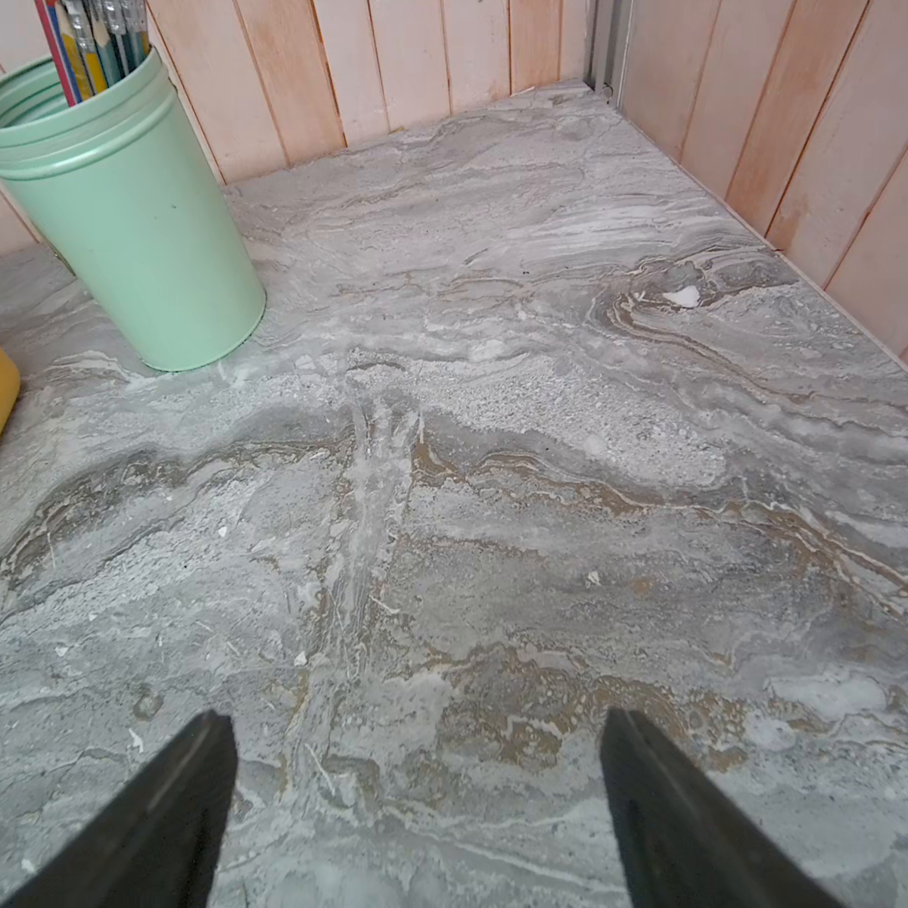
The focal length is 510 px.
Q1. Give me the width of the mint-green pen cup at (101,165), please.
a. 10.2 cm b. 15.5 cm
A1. a.

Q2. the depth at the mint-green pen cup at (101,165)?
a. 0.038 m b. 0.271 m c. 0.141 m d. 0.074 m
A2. b.

